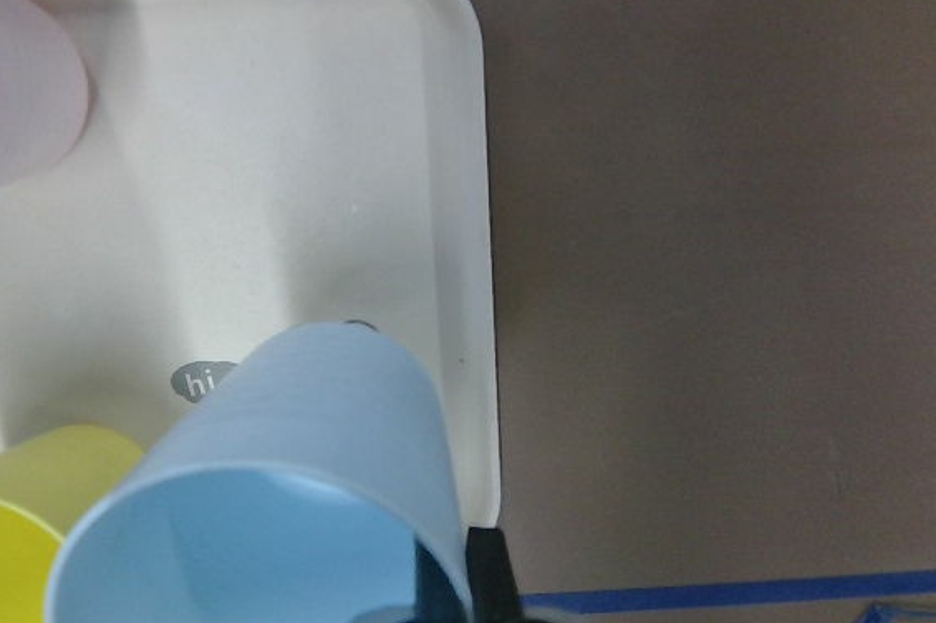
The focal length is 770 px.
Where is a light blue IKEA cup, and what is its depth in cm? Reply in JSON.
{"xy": [270, 522], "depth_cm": 20.4}
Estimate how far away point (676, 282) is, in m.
0.295
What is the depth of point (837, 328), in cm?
30.0
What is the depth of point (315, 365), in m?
0.180
